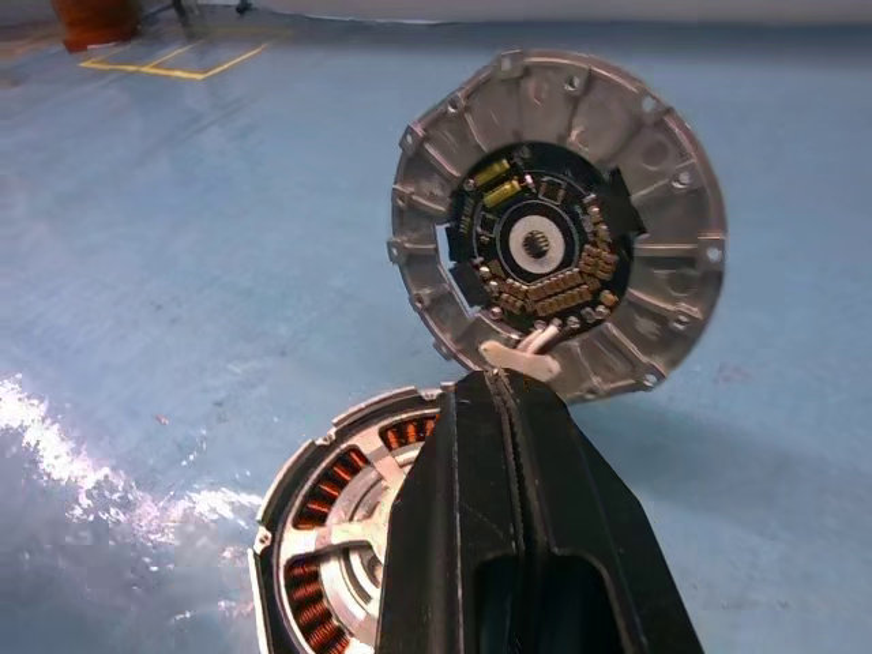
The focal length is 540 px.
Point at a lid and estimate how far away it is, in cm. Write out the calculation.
Location: (559, 241)
Endpoints: (393, 197), (724, 251)
Span in pixels = sqrt((724 - 393)^2 + (251 - 197)^2) = 335 px
Real span ≈ 9.0 cm
Depth = focal length * real span / span in pixels = 540 * 9.0 / 335 = 14.5 cm
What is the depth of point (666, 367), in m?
0.134
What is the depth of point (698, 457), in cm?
17.9
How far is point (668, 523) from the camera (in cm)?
16.5
